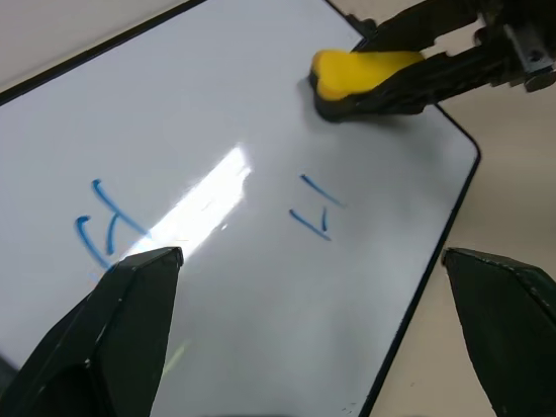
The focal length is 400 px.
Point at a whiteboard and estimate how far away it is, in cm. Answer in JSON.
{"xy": [185, 139], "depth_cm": 18.4}
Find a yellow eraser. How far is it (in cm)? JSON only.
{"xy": [345, 73], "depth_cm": 21.4}
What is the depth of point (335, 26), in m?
0.27
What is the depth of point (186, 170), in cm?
17.8
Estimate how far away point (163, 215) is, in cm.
16.5
